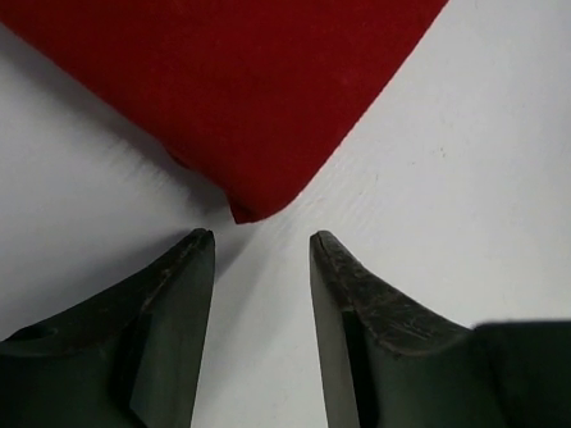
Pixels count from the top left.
How far must the end effector move forward until its tips are level with the red cloth at 238,7? I need it in m. Leave out the unit. -> 0.027
What lateral offset do the fingertips have to make up to be aligned with the red cloth at 238,7? I need it in m. Leave out the unit. Use signs: + is left. -> 0.003
